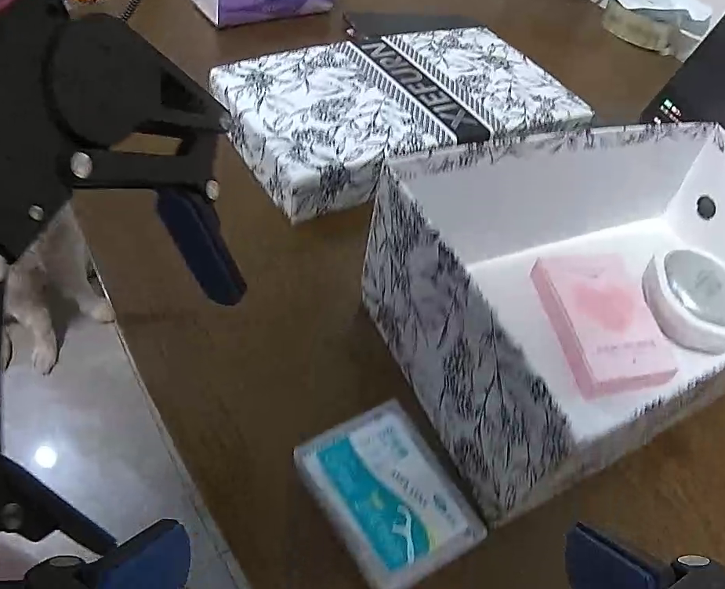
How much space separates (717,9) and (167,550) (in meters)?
0.874

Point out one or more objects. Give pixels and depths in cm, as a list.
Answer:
- pink card box (603, 326): 33.4 cm
- round tin (697, 299): 34.6 cm
- table (270, 354): 32.0 cm
- open patterned box (465, 354): 24.6 cm

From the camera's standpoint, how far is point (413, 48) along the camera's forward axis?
0.487 metres

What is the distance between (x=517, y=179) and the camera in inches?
12.74

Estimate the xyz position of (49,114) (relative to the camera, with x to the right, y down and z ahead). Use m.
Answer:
(-0.077, -0.047, 0.127)

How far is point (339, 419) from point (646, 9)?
27.52 inches

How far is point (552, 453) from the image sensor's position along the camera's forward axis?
202mm

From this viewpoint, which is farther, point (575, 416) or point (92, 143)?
point (575, 416)

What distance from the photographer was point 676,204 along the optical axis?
42.2 centimetres

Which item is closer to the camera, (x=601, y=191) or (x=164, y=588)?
(x=164, y=588)

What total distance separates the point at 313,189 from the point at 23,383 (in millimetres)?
991

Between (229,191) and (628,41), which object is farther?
(628,41)

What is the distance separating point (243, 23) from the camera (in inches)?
22.24

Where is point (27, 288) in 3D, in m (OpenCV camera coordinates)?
(-0.638, -0.033, 1.001)

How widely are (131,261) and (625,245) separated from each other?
0.344m

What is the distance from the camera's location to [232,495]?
0.267 m

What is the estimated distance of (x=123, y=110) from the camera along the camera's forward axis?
14.8 centimetres

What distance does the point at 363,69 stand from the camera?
0.452m
